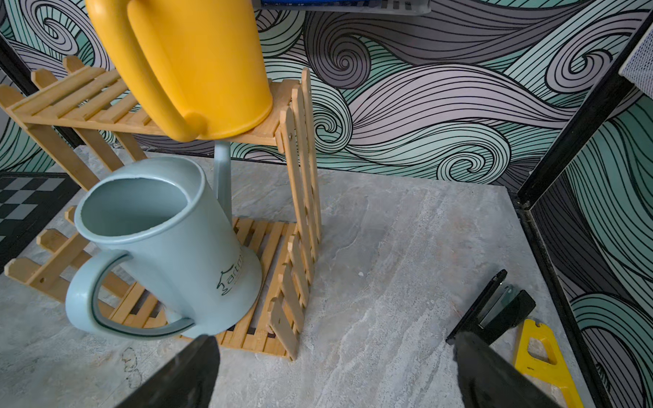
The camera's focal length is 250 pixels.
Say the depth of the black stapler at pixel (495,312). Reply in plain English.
Measured from the camera, the black stapler at pixel (495,312) is 36.5 cm away.
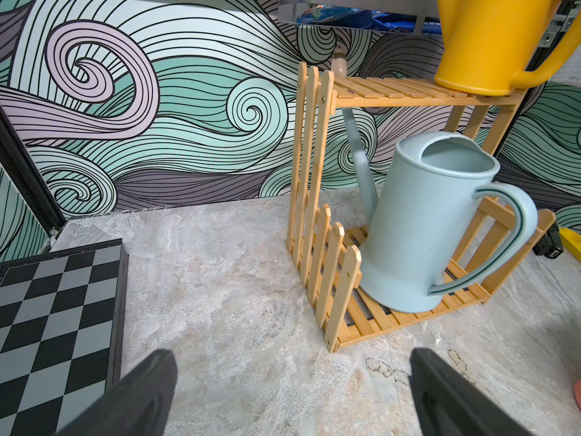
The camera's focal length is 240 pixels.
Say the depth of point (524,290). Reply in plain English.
Measured from the camera, point (524,290) is 43.6 cm away.
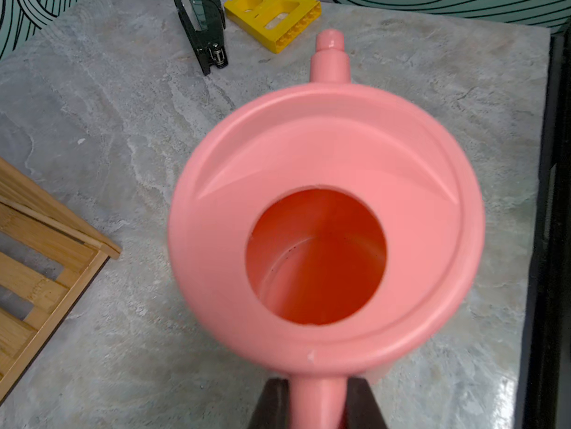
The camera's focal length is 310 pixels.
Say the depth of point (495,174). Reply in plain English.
Measured from the camera, point (495,174) is 25.8 cm away.
